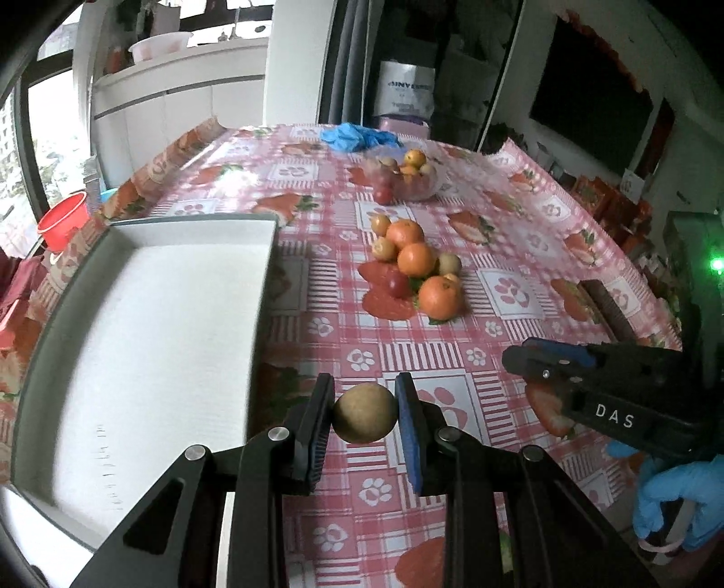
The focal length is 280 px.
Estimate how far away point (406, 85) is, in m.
1.02
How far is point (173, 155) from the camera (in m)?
0.36
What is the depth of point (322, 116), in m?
1.13
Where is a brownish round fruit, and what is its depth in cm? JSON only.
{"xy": [380, 223], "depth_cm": 29.5}
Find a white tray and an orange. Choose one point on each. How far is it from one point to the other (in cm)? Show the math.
White tray: at (139, 372), depth ≈ 15.3 cm
Orange: at (416, 260), depth ≈ 24.7 cm
Difference across the image ≈ 23.1 cm
Depth difference = 24.7 - 15.3 = 9.4 cm
Total distance = √(difference across the image² + depth difference²) = √(23.1² + 9.4²) = 24.9 cm
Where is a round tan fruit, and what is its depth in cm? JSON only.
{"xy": [365, 413], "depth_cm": 10.0}
